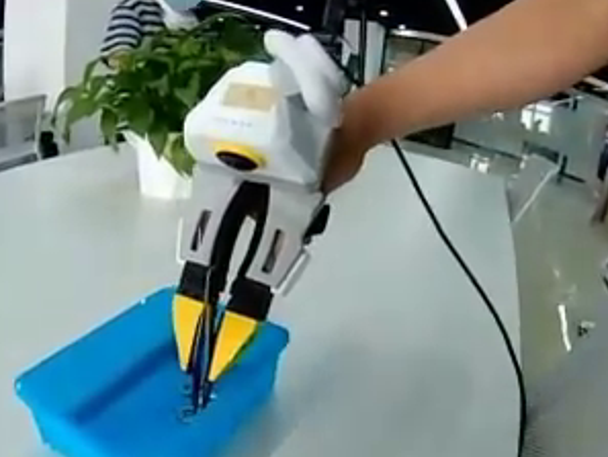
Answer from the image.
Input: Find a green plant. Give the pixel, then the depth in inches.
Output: (156,76), 25.3 inches
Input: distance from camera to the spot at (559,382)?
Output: The spot at (559,382) sits about 13.2 inches away.
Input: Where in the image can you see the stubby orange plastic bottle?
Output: I'd need a view that shows the stubby orange plastic bottle, and this one doesn't.
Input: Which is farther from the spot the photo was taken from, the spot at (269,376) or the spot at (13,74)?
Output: The spot at (13,74).
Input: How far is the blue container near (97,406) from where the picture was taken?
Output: Close to 10.7 inches.
